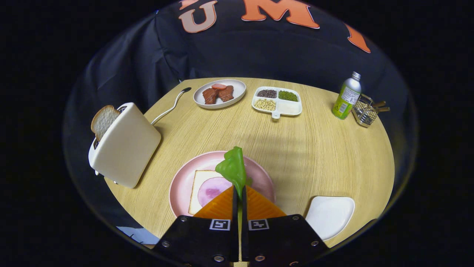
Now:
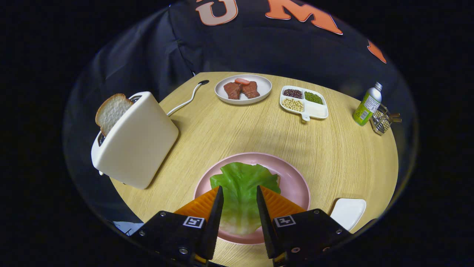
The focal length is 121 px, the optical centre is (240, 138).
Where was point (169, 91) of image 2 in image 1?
[156, 99]
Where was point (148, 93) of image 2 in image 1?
[132, 104]
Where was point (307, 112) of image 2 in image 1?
[279, 110]
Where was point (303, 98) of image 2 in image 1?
[276, 97]
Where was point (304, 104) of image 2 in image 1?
[277, 103]
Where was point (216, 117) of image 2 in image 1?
[193, 122]
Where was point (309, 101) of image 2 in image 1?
[282, 99]
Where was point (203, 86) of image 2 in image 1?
[185, 93]
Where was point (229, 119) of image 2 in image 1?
[204, 123]
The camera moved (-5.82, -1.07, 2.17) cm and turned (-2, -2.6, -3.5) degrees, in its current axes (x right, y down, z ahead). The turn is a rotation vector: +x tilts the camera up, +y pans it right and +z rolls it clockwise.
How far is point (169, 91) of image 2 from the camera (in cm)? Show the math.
Same point in image 1: (156, 99)
Lens distortion: too large to triangulate
Depth ≈ 78.4 cm
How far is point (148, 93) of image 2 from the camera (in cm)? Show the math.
Same point in image 1: (132, 104)
Lens distortion: too large to triangulate
Depth ≈ 17.8 cm
